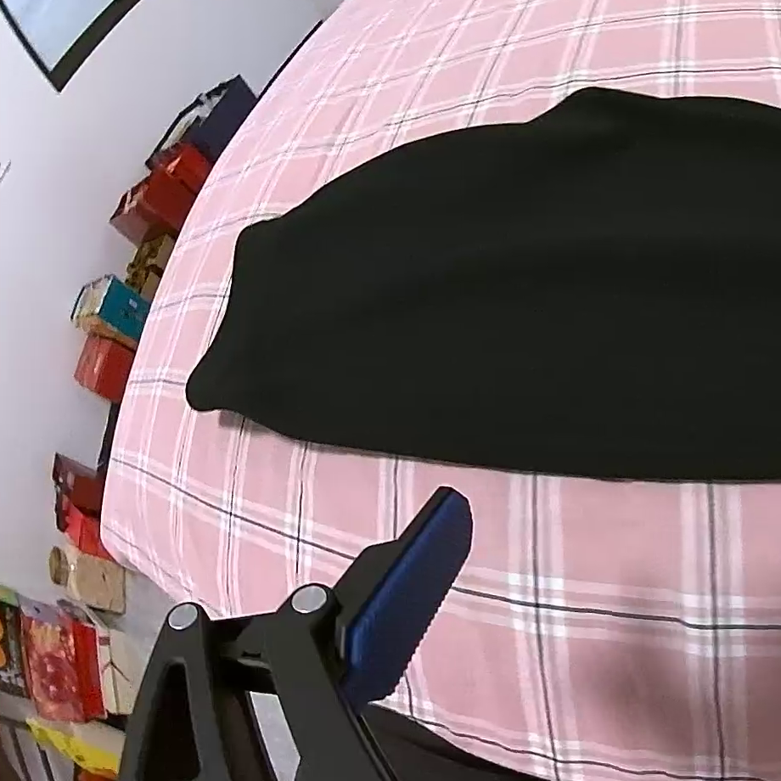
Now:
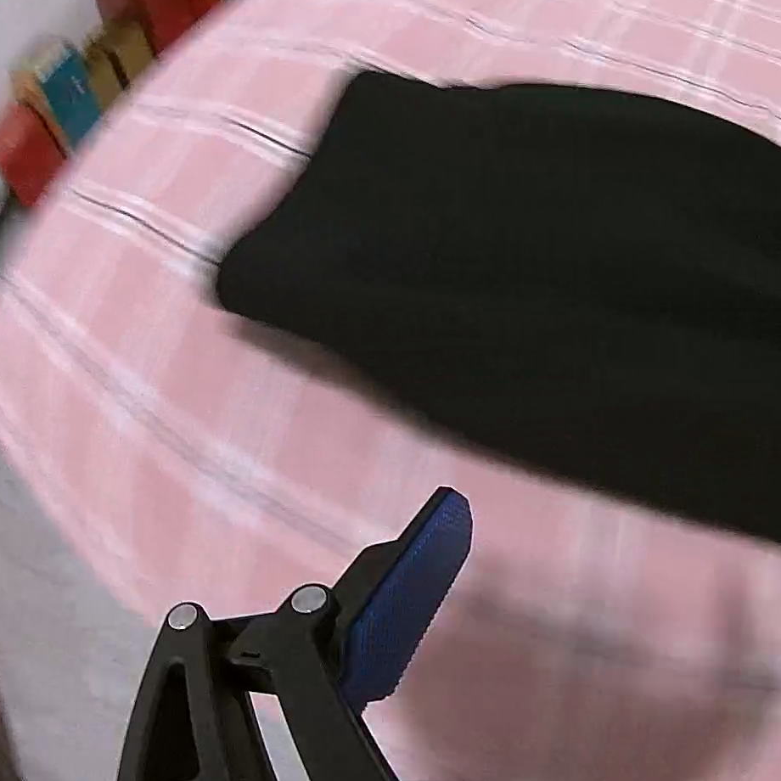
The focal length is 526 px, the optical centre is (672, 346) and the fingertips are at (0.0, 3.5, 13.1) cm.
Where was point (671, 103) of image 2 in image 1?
[453, 132]
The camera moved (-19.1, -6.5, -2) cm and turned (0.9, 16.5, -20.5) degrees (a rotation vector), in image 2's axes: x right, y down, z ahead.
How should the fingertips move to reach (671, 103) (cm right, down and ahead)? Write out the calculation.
In image 1: (453, 132)
Lens distortion: too large to triangulate
Depth by eye ≈ 30.0 cm
Right of the camera ≈ -0.1 cm
Down from the camera ≈ -15.0 cm
From the fingertips = (right, down, depth) - fingertips = (-0.1, -15.0, 30.0) - (0.0, 3.5, 13.1) = (-0.1, -18.5, 16.9) cm
Between the fingers? no
